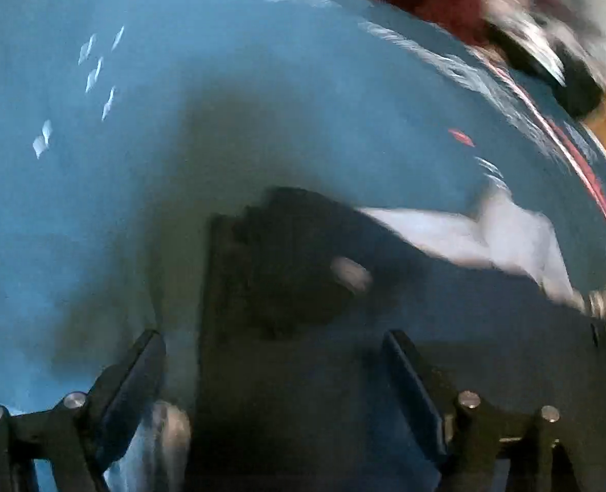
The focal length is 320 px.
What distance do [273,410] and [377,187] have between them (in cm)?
14.6

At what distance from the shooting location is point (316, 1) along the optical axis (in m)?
0.421

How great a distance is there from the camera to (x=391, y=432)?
0.379 feet

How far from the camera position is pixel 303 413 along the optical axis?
0.110m

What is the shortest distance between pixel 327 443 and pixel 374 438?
0.021 meters

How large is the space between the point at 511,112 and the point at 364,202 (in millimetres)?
562

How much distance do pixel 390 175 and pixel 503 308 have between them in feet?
0.390

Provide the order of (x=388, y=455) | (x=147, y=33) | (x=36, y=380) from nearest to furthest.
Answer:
1. (x=36, y=380)
2. (x=388, y=455)
3. (x=147, y=33)

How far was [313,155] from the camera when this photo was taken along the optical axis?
0.190 metres

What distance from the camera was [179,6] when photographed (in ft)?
0.796

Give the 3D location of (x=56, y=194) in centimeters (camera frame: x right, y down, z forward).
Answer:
(-11.7, -2.6, 11.5)

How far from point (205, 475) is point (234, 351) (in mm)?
51

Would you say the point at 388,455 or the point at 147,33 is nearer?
the point at 388,455

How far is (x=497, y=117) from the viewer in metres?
0.424

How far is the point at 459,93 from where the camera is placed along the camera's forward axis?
0.394 m

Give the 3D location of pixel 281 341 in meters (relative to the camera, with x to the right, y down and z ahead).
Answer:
(-0.008, 0.039, 0.124)

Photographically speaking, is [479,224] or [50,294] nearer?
[50,294]

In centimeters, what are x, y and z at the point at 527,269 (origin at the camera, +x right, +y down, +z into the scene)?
(18.7, 1.7, 21.1)

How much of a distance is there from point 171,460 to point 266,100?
21.6 centimetres

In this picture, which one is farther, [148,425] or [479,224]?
[479,224]

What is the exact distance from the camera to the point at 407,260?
0.550ft

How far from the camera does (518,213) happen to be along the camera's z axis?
256mm

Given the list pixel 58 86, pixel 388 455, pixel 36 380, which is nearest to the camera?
pixel 36 380
